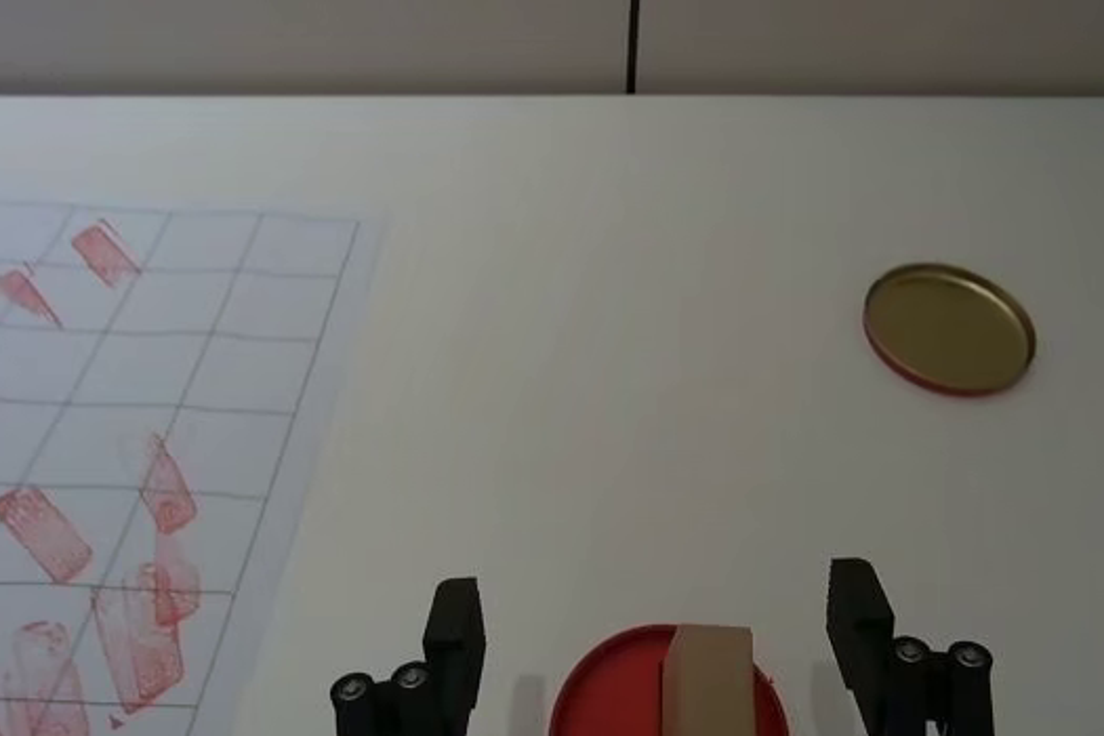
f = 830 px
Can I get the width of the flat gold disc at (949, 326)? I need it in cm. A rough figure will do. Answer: 7
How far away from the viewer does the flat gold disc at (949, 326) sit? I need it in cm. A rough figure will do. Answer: 33
